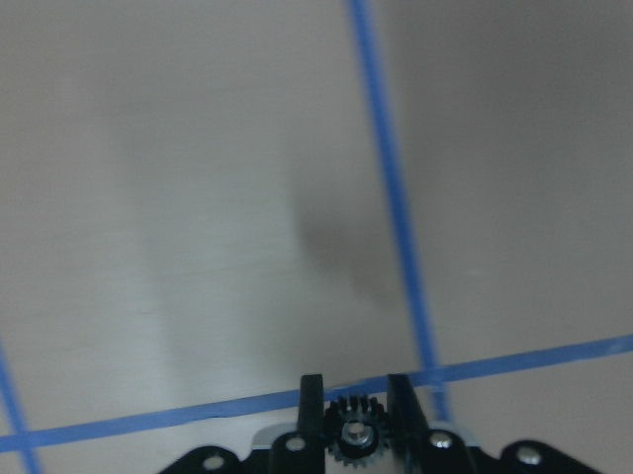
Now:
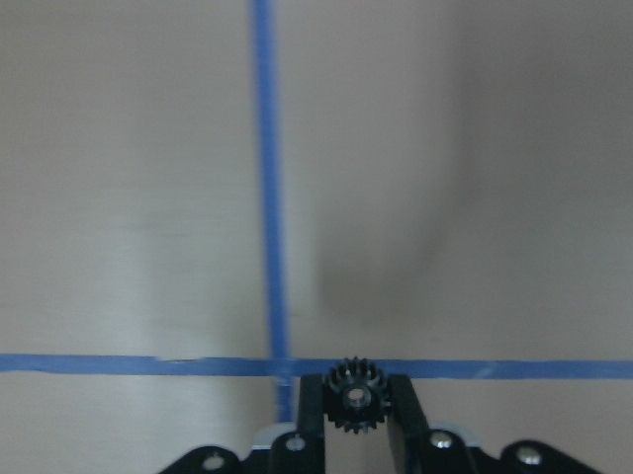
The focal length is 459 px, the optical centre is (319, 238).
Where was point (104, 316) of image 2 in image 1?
[148, 374]
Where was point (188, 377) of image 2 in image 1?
[235, 419]
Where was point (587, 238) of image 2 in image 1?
[583, 239]
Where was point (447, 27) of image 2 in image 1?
[430, 66]
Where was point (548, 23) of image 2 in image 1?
[521, 50]
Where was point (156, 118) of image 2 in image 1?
[172, 184]
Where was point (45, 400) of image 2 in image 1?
[102, 460]
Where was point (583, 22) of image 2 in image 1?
[552, 45]
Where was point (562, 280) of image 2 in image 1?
[565, 280]
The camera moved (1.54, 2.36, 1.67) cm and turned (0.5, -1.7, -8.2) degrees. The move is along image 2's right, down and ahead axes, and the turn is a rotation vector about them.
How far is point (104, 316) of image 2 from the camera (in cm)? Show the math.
Same point in image 1: (148, 374)
Lens distortion: small
Without the rotation = (148, 374) rotated by (-0.5, 1.7, 8.2) degrees = (145, 352)
Shift in x = 145 - 104 = 41 px
Pixels from centre = 145 - 319 = -174 px
Depth = (focal length * move right - pixels from centre * move ahead) / shift = (459 * 1.54 - (-174) * 1.67) / 41 = (706.86 - (-290.58)) / 41 = 997.44 / 41 = 24.3 cm
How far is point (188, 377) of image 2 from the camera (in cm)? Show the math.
Same point in image 1: (235, 419)
Lens distortion: small
Without the rotation = (235, 419) rotated by (-0.5, 1.7, 8.2) degrees = (224, 410)
Shift in x = 224 - 188 = 36 px
Pixels from centre = 224 - 319 = -95 px
Depth = (focal length * move right - pixels from centre * move ahead) / shift = (459 * 1.54 - (-95) * 1.67) / 36 = (706.86 - (-158.65)) / 36 = 865.51 / 36 = 24.0 cm
